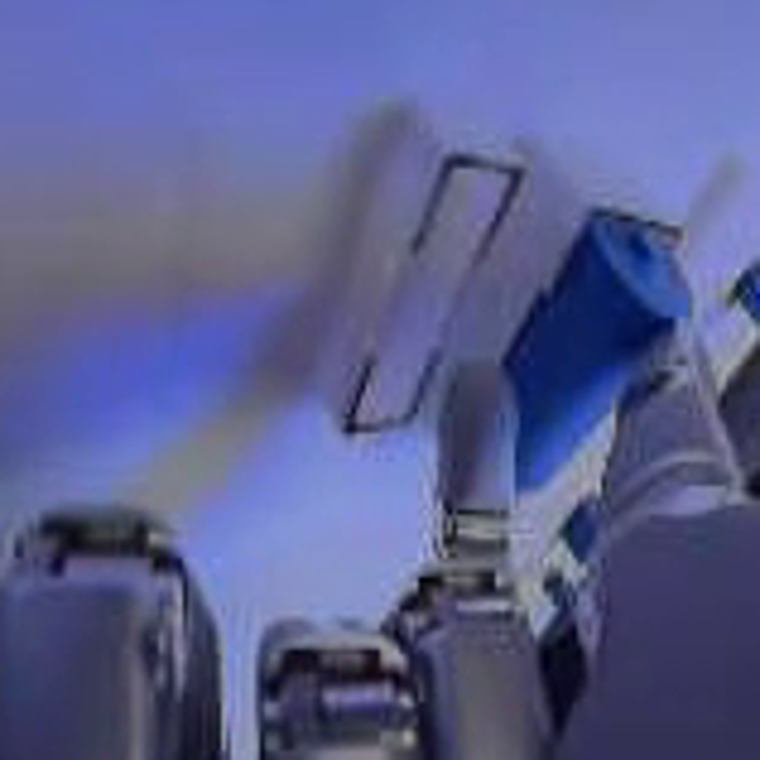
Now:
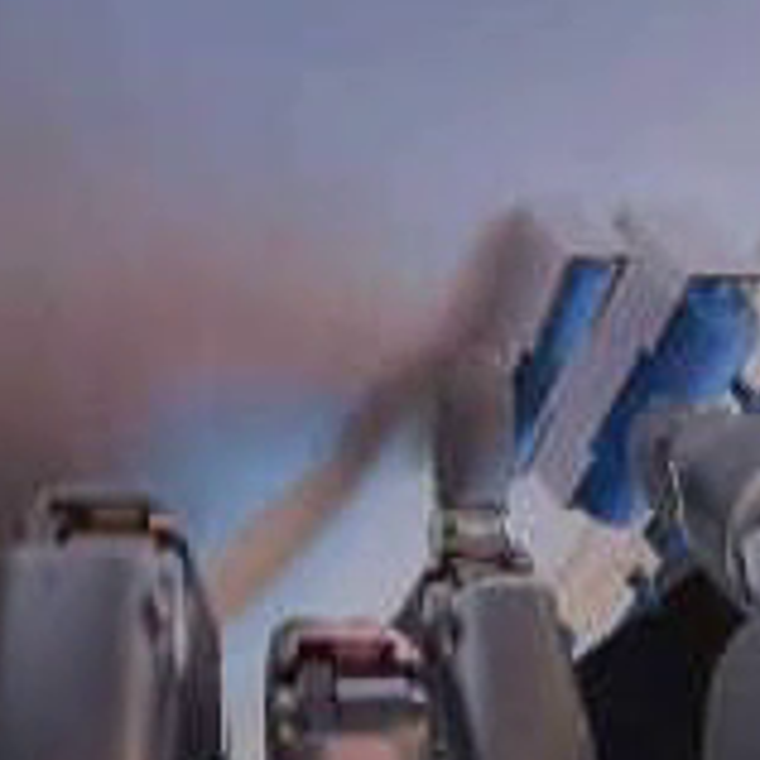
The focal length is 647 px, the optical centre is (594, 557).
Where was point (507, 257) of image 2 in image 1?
[388, 162]
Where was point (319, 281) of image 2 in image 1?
[169, 145]
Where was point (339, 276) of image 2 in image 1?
[192, 144]
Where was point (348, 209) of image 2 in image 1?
[203, 64]
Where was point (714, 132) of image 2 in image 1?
[633, 67]
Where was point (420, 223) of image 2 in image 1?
[287, 98]
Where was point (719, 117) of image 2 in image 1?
[638, 52]
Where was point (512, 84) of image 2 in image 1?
out of view
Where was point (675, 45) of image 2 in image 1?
out of view
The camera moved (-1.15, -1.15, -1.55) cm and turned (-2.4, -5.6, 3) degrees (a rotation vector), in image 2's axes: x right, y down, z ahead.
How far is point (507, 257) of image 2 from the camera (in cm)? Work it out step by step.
Same point in image 1: (388, 162)
Lens distortion: too large to triangulate
Depth ≈ 11.6 cm
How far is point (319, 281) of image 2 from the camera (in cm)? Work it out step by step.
Same point in image 1: (169, 145)
Lens distortion: too large to triangulate
Depth ≈ 8.9 cm
